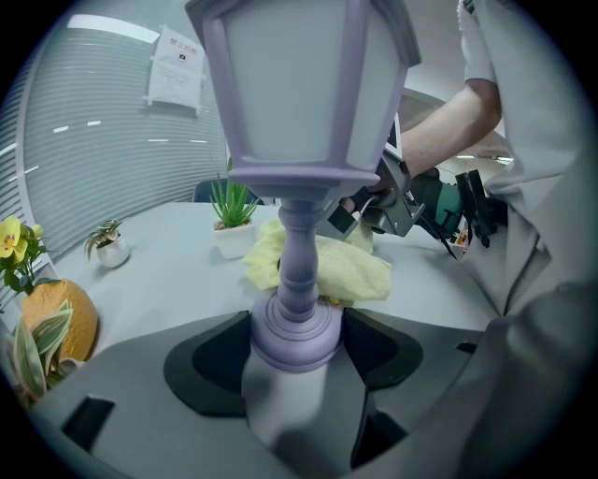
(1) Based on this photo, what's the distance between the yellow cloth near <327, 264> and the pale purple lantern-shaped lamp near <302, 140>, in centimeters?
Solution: 7.7
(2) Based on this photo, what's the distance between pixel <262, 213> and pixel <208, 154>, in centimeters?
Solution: 78.5
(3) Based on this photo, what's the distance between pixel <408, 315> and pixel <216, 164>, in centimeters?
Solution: 114.9
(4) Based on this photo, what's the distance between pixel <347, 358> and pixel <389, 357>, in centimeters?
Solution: 4.7
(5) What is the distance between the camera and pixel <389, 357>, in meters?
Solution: 0.044
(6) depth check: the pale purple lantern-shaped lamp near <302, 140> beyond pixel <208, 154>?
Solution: No
